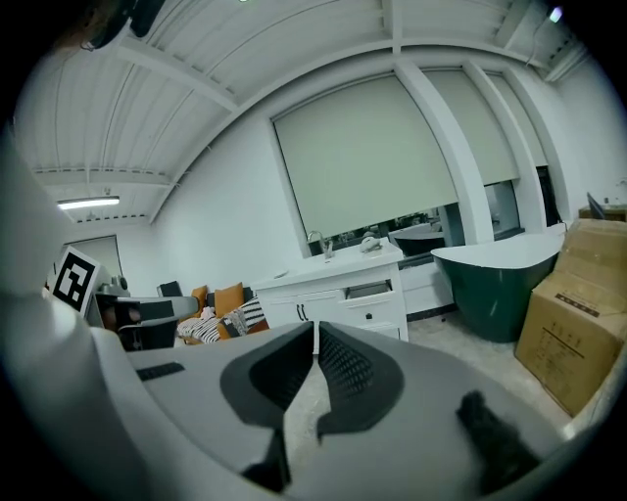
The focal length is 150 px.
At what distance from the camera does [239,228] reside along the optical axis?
1.664 meters

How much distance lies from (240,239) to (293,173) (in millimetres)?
994

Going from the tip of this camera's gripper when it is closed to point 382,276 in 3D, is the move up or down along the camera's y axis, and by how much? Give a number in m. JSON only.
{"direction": "down", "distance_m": 0.095}

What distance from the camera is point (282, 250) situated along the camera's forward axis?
1.500 metres

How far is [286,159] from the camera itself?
153.8cm

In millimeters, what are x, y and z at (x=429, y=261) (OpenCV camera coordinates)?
(1145, 120, 1269)

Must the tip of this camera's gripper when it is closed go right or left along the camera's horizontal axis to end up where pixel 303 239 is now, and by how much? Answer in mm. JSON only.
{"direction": "left", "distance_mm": 125}

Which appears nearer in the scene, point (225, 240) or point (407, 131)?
point (407, 131)

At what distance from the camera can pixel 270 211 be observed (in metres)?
1.484

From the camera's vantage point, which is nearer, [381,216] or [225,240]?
[381,216]

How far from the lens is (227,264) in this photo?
183.0cm

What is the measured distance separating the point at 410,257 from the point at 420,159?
1009 millimetres

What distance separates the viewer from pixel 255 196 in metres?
1.523

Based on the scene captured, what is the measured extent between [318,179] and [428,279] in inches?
56.03

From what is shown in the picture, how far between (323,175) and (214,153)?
1717 mm

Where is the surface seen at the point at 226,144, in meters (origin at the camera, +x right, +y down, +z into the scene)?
(-1.211, -1.442, 1.580)

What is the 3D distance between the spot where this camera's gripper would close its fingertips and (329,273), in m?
0.734

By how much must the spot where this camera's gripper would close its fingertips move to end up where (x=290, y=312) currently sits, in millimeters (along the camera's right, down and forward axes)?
(-174, 399, 900)

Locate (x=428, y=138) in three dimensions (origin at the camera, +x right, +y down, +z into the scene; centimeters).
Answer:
(110.4, -109.2, 102.4)

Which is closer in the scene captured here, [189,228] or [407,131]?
[407,131]

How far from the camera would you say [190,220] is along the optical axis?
6.737 feet

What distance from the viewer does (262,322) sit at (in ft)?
4.374

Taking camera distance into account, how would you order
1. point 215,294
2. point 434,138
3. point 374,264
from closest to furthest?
1. point 374,264
2. point 434,138
3. point 215,294

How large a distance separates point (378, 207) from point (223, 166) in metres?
1.992

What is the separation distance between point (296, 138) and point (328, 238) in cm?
121.9

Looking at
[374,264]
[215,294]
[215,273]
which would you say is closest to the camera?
[374,264]

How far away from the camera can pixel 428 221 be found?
59.29 inches
